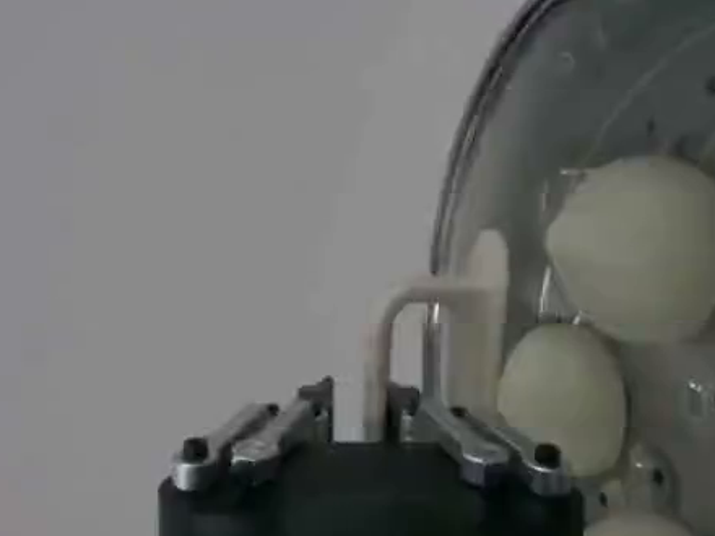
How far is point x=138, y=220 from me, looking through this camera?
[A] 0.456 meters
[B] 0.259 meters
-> A
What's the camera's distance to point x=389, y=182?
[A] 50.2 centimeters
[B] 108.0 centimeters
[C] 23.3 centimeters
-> A
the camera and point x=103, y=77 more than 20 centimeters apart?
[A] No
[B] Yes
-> B
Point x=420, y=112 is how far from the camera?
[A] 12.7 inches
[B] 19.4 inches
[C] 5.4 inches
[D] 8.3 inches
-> B
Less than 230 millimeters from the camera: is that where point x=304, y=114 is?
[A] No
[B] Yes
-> A
